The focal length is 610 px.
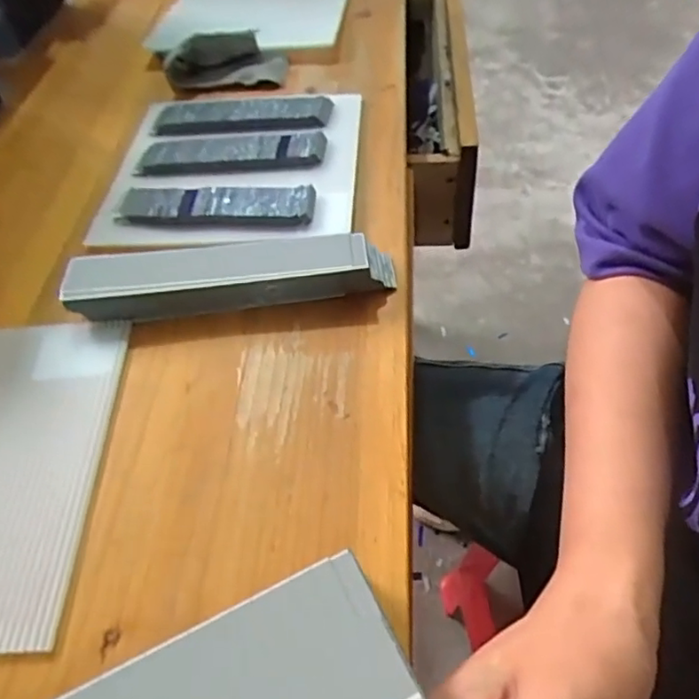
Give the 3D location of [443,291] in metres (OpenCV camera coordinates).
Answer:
(0.210, -0.130, 1.372)

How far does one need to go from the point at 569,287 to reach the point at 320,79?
41.15 inches

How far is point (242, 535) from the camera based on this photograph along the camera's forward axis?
24.9 cm

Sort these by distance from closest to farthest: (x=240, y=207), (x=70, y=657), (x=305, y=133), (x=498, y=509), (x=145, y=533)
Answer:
1. (x=70, y=657)
2. (x=145, y=533)
3. (x=240, y=207)
4. (x=305, y=133)
5. (x=498, y=509)

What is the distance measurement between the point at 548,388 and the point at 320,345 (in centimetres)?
31.5

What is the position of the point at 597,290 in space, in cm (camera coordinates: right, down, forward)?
(13.7, -3.3, 33.7)

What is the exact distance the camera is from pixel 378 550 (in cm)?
23.9

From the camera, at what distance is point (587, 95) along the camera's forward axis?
70.59 inches

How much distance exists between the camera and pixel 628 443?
0.268m

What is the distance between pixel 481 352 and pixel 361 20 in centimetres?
86.6

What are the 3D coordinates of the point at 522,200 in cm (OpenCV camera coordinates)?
(44.4, -38.4, 157.0)

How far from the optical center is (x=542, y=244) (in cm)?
143.7

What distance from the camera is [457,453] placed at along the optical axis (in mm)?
568

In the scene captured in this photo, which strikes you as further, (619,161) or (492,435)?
(492,435)

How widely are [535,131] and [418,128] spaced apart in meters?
1.284

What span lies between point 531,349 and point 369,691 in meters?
1.172

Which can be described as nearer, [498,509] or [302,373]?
[302,373]

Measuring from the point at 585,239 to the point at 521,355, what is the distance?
3.199 ft

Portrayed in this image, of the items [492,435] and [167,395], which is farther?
[492,435]

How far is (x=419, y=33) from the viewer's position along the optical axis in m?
0.731

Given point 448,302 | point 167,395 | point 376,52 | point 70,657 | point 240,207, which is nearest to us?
point 70,657

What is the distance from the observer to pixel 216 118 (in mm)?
430

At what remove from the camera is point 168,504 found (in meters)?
0.258
